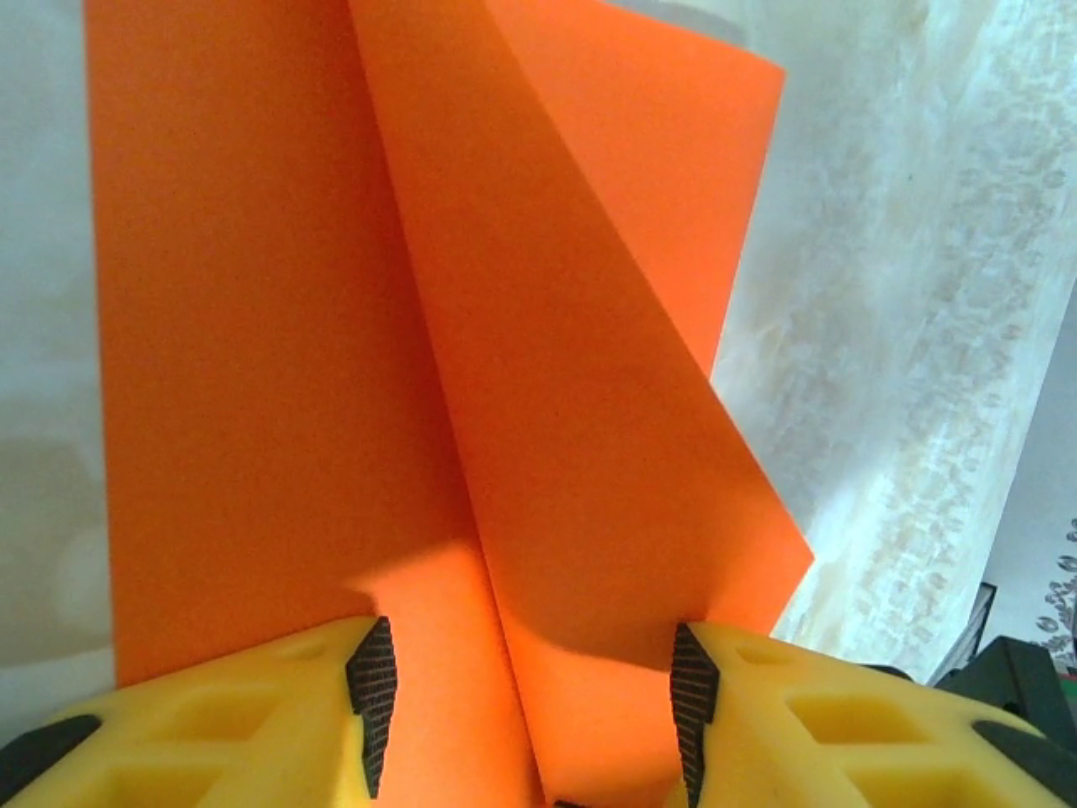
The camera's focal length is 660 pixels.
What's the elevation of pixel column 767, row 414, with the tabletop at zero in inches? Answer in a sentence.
It's 0.0 in up.
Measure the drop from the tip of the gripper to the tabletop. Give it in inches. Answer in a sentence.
I'd estimate 0.6 in.
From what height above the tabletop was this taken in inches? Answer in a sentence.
It's 2.8 in up.
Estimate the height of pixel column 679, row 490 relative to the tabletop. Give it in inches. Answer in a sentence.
It's 1.0 in up.
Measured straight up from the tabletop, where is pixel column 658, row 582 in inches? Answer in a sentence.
Its height is 1.0 in.
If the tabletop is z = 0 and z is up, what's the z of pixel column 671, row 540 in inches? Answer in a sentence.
Its height is 1.0 in.
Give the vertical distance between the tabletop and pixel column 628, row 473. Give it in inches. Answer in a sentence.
Its height is 0.8 in.
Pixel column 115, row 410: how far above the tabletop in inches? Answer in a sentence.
Its height is 0.0 in.
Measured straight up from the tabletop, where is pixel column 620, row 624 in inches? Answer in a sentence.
It's 0.9 in up.
